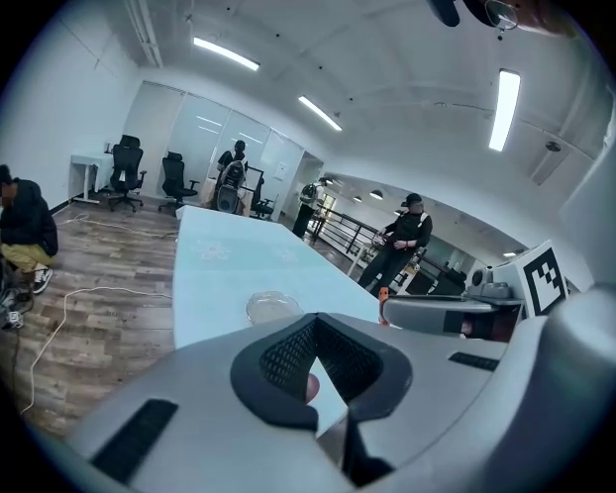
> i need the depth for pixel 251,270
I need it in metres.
0.534m.
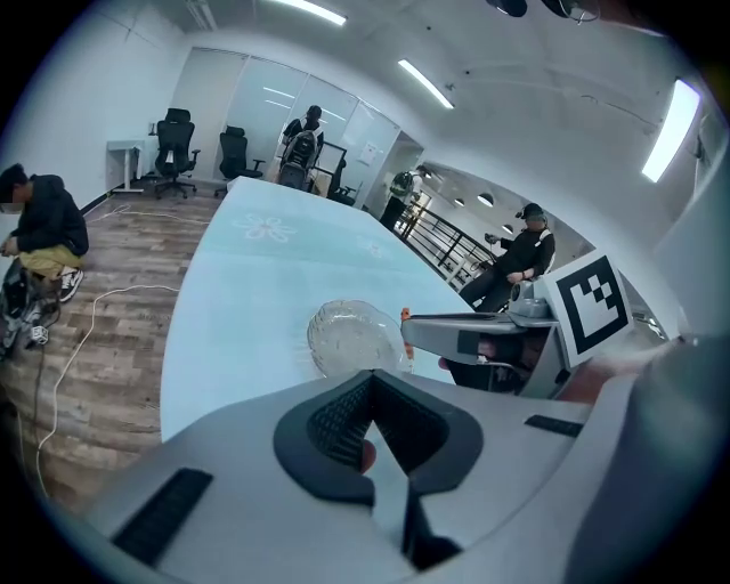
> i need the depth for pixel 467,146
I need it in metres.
2.849m.
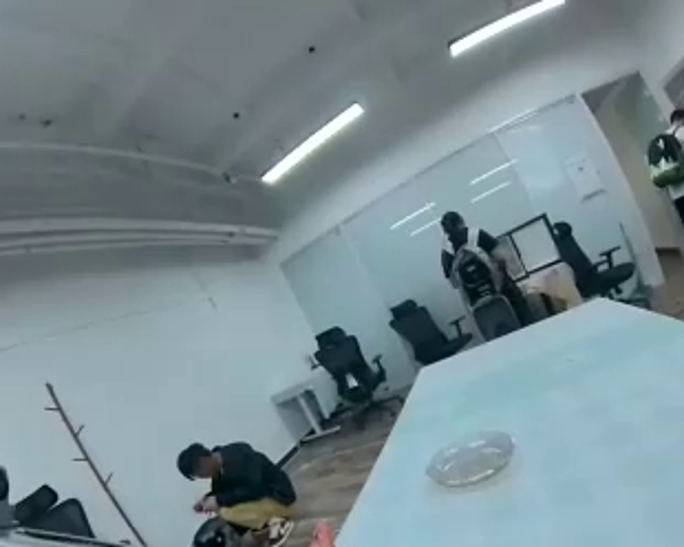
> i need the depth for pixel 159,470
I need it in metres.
2.174m.
